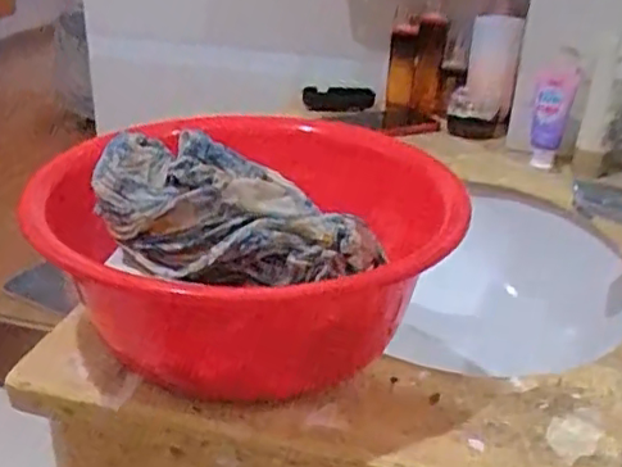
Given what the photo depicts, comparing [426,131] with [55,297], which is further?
[55,297]

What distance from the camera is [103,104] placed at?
1.35 m

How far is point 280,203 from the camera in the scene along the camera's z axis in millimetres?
497

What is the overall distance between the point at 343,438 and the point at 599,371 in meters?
0.21

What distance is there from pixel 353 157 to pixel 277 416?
0.878ft

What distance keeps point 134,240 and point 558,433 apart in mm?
316

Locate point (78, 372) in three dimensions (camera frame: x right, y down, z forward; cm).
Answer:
(-17.0, 10.2, 52.4)

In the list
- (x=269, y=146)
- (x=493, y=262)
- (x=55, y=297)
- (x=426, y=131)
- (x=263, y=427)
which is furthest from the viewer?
(x=55, y=297)

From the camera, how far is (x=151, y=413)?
1.621 feet

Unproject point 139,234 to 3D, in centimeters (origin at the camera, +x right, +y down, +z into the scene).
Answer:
(-11.9, 0.0, 49.6)

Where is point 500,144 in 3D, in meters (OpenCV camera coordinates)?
(0.251, -0.118, 0.965)

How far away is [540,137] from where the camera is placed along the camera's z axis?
0.89 metres

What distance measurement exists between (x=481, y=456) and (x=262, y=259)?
18.8 cm

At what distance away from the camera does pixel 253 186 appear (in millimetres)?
502

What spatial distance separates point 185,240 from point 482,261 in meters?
0.43

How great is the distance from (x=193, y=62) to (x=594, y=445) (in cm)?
90.1

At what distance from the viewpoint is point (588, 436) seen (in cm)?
48.5

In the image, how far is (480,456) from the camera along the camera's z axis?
46.5cm

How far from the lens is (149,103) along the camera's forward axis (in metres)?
1.27

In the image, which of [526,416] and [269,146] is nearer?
[526,416]

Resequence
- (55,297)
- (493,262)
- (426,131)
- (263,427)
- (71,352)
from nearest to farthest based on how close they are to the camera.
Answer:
1. (263,427)
2. (71,352)
3. (493,262)
4. (426,131)
5. (55,297)

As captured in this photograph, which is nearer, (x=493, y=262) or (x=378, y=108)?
(x=493, y=262)

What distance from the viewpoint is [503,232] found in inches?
31.64
